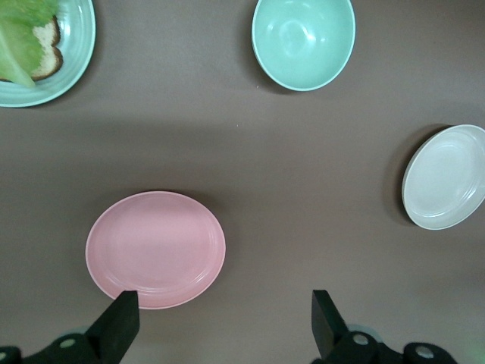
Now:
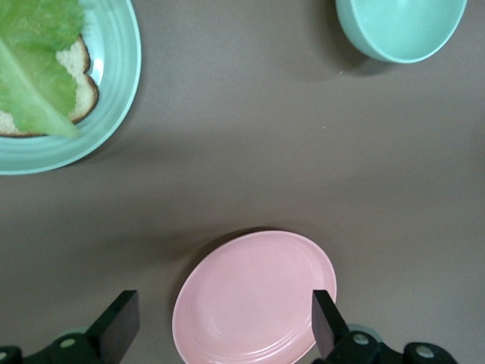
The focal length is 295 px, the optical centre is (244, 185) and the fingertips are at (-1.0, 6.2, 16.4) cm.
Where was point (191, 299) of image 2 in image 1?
[106, 231]
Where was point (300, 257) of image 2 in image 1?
[202, 223]
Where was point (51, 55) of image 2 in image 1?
[28, 28]
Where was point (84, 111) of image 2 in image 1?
[47, 72]
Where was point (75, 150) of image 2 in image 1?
[35, 98]
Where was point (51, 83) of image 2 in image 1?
[23, 48]
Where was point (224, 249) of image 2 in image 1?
[139, 197]
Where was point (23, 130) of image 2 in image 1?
out of view
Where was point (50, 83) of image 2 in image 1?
[23, 47]
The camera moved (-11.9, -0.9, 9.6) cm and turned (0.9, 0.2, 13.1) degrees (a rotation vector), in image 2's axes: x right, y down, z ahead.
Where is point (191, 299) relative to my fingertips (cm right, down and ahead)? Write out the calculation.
Same point in image 1: (106, 231)
Lens distortion: small
Corrected for the turn = (106, 231) rotated by (-0.9, -0.2, -13.1) degrees = (119, 266)
Disparity in x = 119 - 191 = -72 px
Pixels from centre = 119 - 244 = -125 px
Depth = (focal length * move right - pixels from centre * move ahead) / disparity = (295 * (-11.9) - (-125) * 9.6) / (-72) = (-3510.5 - (-1200)) / (-72) = -2310.5 / (-72) = 32.1 cm
Right of the camera = (x - centre x) * depth / focal length = (191 - 244) * 32.1 / 295 = -5.8 cm
Down from the camera = (y - centre y) * depth / focal length = (299 - 185) * 32.1 / 295 = 12.4 cm
Offset = (right, down, depth) - fingertips = (-5.8, 12.4, 32.1) - (-1.0, 6.2, 16.4) = (-4.8, 6.2, 15.7) cm
Is that point where the fingertips would close? no
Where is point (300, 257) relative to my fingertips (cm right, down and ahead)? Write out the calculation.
Same point in image 1: (202, 223)
Lens distortion: small
Corrected for the turn = (202, 223) rotated by (-0.9, -0.2, -13.1) degrees = (211, 236)
Disparity in x = 211 - 300 = -89 px
Pixels from centre = 211 - 244 = -33 px
Depth = (focal length * move right - pixels from centre * move ahead) / disparity = (295 * (-11.9) - (-33) * 9.6) / (-89) = (-3510.5 - (-316.8)) / (-89) = -3193.7 / (-89) = 35.9 cm
Right of the camera = (x - centre x) * depth / focal length = (300 - 244) * 35.9 / 295 = 6.8 cm
Down from the camera = (y - centre y) * depth / focal length = (257 - 185) * 35.9 / 295 = 8.8 cm
Offset = (right, down, depth) - fingertips = (6.8, 8.8, 35.9) - (-1.0, 6.2, 16.4) = (7.8, 2.6, 19.5) cm
Is that point where the fingertips would close? no
